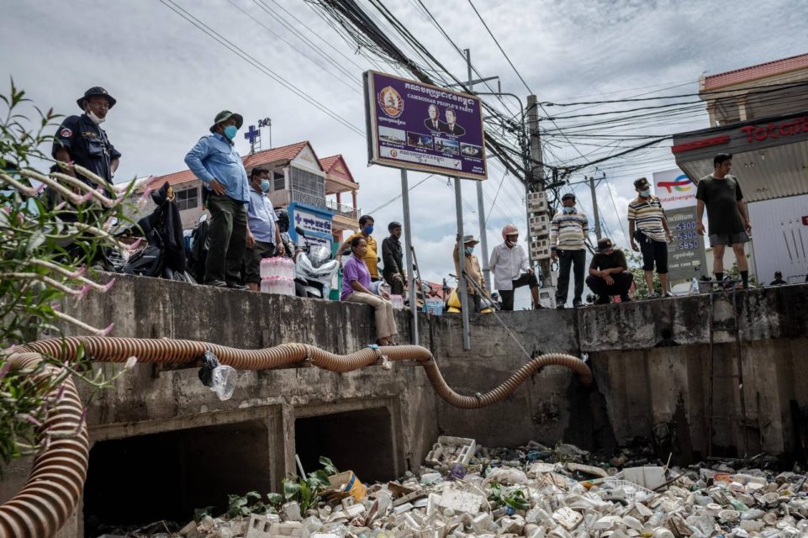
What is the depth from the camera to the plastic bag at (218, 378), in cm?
468.8
